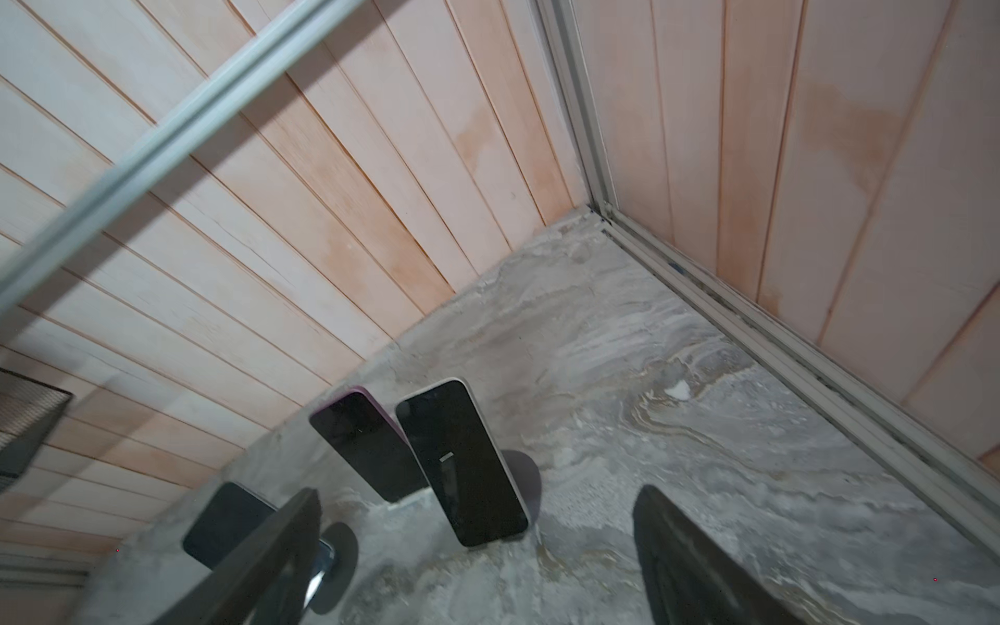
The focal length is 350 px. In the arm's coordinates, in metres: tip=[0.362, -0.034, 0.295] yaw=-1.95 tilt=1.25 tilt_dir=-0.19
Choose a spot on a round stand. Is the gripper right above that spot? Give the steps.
Round stand: pixel (525, 474)
Where the gripper would land: (648, 594)
Gap right in the picture: about -0.091 m
Gap up in the picture: about 0.099 m
Picture right, in the arm's axes = (cos(yaw), sin(yaw)) = (cos(-1.95), sin(-1.95)) = (-0.370, -0.929)
Picture up, in the arm's axes = (-sin(yaw), cos(yaw)) = (0.929, -0.370)
Move = gap right * picture right + gap up * picture up = -0.091 * (-0.370, -0.929) + 0.099 * (0.929, -0.370) = (0.126, 0.048) m
Target = tip + move = (0.362, -0.034) + (0.126, 0.048) = (0.488, 0.014) m
Length of the move = sqrt(0.126^2 + 0.048^2) = 0.135 m
Lined up (within 0.02 m)? 0.135 >= 0.02, so no
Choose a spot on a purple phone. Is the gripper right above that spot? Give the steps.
Purple phone: pixel (352, 422)
Where the gripper would land: (648, 594)
Gap right in the picture: about -0.225 m
Gap up in the picture: about 0.136 m
Picture right, in the arm's axes = (cos(yaw), sin(yaw)) = (cos(-1.95), sin(-1.95)) = (-0.370, -0.929)
Picture up, in the arm's axes = (-sin(yaw), cos(yaw)) = (0.929, -0.370)
Move = gap right * picture right + gap up * picture up = -0.225 * (-0.370, -0.929) + 0.136 * (0.929, -0.370) = (0.210, 0.159) m
Target = tip + move = (0.362, -0.034) + (0.210, 0.159) = (0.572, 0.125) m
Length of the move = sqrt(0.210^2 + 0.159^2) = 0.263 m
Lined up (within 0.02 m)? 0.263 >= 0.02, so no
